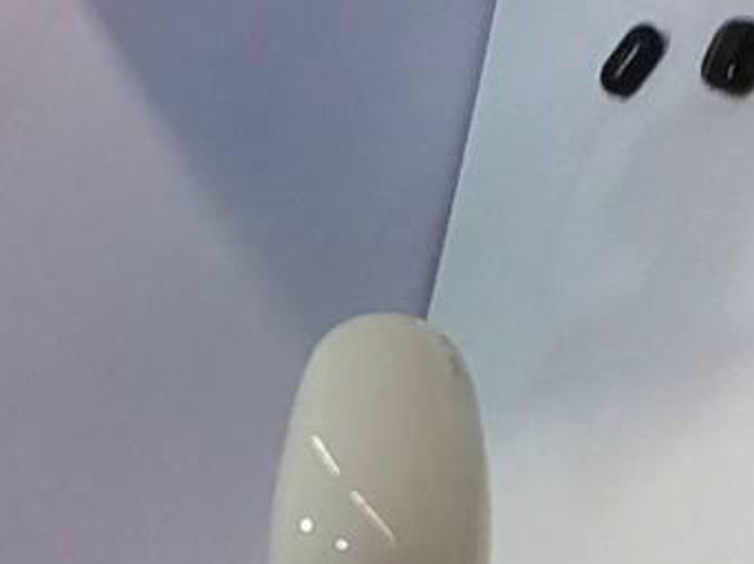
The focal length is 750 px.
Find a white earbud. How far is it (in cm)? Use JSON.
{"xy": [382, 479], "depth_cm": 6.9}
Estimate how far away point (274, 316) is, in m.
0.72
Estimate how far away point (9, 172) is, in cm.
65.1
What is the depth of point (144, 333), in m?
0.66
